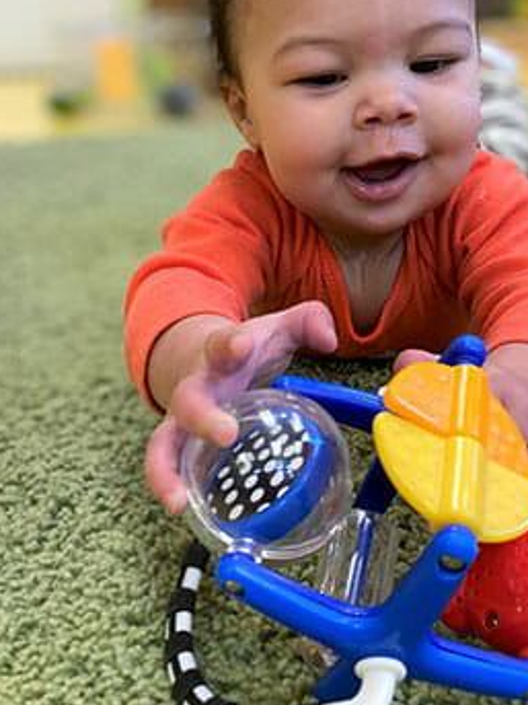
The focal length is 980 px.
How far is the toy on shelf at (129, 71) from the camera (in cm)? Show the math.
Opposite edges: (53, 64), (211, 65)
Physical size ≈ 35.9 cm
Apparent size = √((211 − 53)² + (65 − 64)²) = 158 px
Distance from the camera = focal length × physical size ÷ apparent size = 980 × 35.9 ÷ 158 = 222.7 cm
